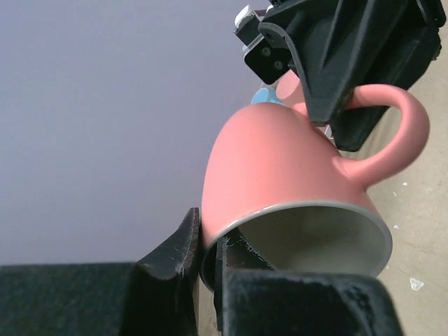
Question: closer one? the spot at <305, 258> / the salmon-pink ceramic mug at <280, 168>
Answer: The salmon-pink ceramic mug at <280, 168> sits closer.

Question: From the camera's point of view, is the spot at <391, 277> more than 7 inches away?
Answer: yes

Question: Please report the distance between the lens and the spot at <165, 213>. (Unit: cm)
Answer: I'd estimate 74.3 centimetres.

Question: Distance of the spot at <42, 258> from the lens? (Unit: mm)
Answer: The spot at <42, 258> sits about 611 millimetres away.

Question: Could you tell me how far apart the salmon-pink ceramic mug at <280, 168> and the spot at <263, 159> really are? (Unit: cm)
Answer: Around 1.0 centimetres, point to point.

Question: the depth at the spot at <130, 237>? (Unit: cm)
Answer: Around 70.2 centimetres.

